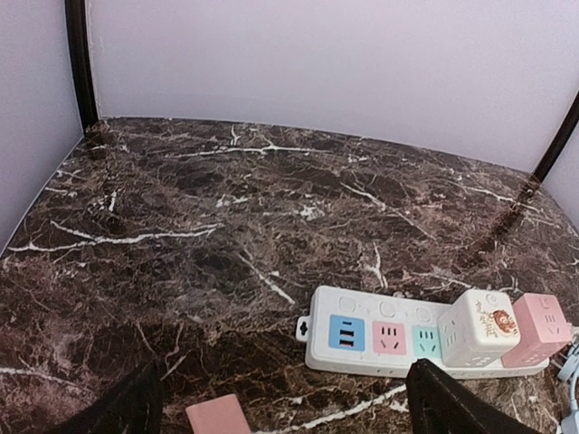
Measured at the fingertips, my distance to the white cube is 20.0 cm.
